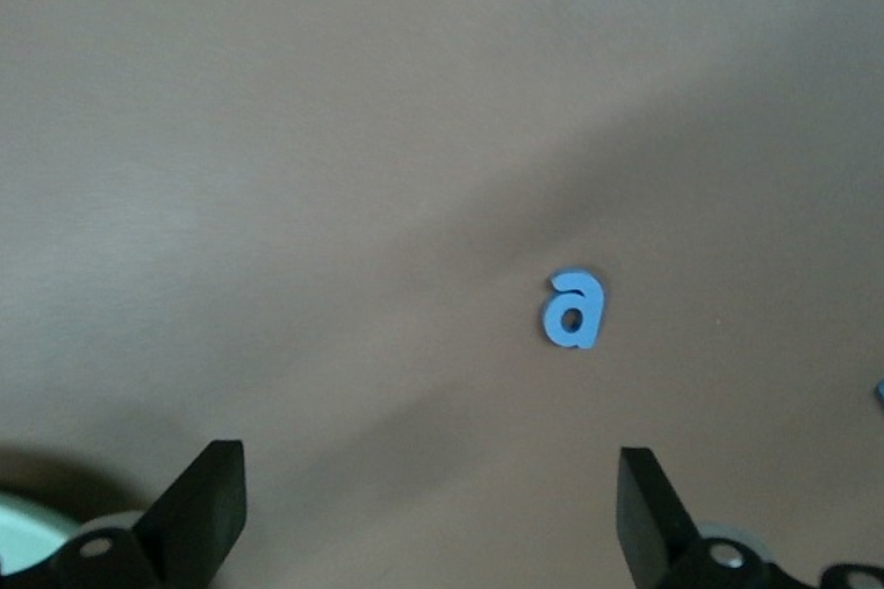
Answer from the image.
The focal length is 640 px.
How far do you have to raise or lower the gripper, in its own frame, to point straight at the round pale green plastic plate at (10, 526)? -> It's 7 centimeters down in the gripper's frame.
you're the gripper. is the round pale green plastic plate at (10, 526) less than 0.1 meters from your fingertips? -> No.
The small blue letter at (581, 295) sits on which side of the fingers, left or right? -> That's right.
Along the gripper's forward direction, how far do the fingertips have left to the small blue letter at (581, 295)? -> 11 centimeters along the approach axis.
